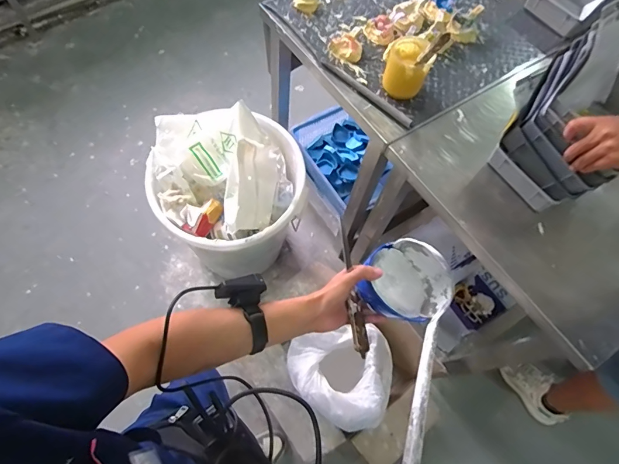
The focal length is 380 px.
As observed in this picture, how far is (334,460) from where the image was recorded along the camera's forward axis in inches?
54.94

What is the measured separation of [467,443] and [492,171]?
1.193 meters

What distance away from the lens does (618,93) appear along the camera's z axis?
0.778 m

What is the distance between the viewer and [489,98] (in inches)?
40.19

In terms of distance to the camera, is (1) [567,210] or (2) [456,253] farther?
(2) [456,253]

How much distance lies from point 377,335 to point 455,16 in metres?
0.905

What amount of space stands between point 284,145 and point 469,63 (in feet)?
1.865

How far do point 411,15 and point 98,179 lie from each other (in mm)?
1434

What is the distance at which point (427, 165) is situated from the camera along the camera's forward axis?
0.914 meters

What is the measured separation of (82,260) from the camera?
1.563 m

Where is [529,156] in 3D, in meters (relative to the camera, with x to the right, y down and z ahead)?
(0.439, -0.152, 0.820)

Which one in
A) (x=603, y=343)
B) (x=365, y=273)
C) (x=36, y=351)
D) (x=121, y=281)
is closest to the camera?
(x=36, y=351)

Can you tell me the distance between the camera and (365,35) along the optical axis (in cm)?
104.6

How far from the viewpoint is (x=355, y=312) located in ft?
2.026

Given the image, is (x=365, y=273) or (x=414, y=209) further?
(x=414, y=209)

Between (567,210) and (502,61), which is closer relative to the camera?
(567,210)

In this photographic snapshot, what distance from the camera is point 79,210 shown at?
5.360 feet

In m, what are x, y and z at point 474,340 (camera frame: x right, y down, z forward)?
(0.639, 0.425, 1.574)

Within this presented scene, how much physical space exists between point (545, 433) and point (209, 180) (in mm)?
1529

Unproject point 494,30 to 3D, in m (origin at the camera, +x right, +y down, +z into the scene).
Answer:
(0.520, -0.574, 1.145)

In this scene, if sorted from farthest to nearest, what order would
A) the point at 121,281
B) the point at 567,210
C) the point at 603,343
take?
the point at 121,281
the point at 567,210
the point at 603,343

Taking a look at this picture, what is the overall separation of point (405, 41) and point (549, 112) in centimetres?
36.5

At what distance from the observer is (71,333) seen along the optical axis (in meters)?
0.355
